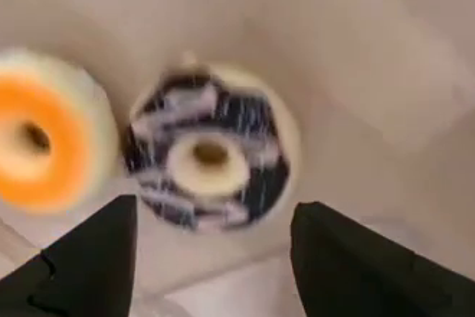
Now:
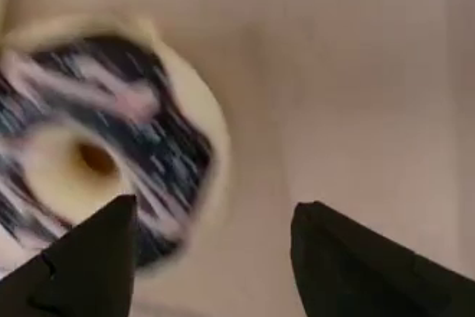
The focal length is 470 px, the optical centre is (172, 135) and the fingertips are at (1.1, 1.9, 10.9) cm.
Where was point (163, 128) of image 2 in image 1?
[227, 101]
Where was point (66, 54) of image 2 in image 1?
[159, 103]
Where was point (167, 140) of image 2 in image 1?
[237, 105]
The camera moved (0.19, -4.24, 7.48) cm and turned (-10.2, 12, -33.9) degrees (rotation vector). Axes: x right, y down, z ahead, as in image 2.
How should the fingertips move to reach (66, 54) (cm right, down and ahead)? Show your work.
Match in image 1: (159, 103)
Lens distortion: small
Corrected for the turn = (159, 103) rotated by (10.2, -12, 33.9) degrees = (109, -11)
Disparity in y = -11 - 54 = -65 px
Pixels from centre = -11 - 135 = -146 px
Depth = (focal length * move down - pixels from centre * move ahead) / disparity = (470 * (-4.24) - (-146) * 7.48) / (-65) = (-1992.8 - (-1092.08)) / (-65) = -900.72 / (-65) = 13.9 cm
Right of the camera = (x - centre x) * depth / focal length = (66 - 172) * 13.9 / 470 = -3.1 cm
Down from the camera = (y - centre y) * depth / focal length = (54 - 135) * 13.9 / 470 = -2.4 cm
Offset = (right, down, depth) - fingertips = (-3.1, -2.4, 13.9) - (1.1, 1.9, 10.9) = (-4.2, -4.3, 3.0) cm
Between the fingers? no
